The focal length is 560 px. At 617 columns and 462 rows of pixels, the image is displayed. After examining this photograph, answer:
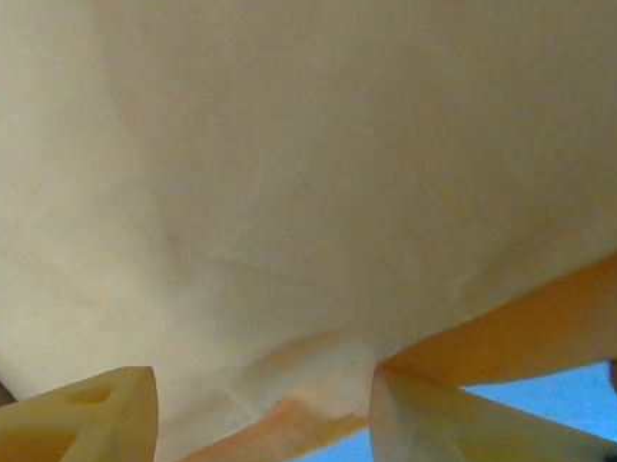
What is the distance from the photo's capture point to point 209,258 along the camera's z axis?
0.091 m

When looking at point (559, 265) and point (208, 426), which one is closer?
point (559, 265)

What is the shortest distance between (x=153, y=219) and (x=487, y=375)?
0.186 ft

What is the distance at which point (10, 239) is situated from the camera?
4.72 inches

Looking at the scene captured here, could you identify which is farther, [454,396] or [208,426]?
[208,426]

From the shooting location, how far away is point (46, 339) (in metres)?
0.129

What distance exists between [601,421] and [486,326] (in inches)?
2.10

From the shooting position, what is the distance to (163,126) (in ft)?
0.273

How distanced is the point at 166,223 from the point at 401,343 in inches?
1.65

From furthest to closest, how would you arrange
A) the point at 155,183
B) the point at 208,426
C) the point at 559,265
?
1. the point at 208,426
2. the point at 155,183
3. the point at 559,265

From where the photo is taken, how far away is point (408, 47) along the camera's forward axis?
62 mm

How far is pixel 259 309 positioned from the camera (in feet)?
0.296

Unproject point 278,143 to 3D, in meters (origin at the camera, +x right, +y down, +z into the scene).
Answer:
(-0.004, -0.012, 0.075)

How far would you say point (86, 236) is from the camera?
0.350 ft

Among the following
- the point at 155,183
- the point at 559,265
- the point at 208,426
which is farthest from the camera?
the point at 208,426

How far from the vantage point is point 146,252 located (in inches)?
3.90

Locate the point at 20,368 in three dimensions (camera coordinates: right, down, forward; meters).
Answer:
(-0.072, 0.034, 0.136)

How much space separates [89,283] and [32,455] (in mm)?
46

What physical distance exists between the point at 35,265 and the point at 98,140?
4.4 centimetres

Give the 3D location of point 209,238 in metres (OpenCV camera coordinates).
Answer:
(-0.016, 0.001, 0.089)

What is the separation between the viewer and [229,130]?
0.255 ft

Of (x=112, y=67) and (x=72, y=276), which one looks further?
(x=72, y=276)
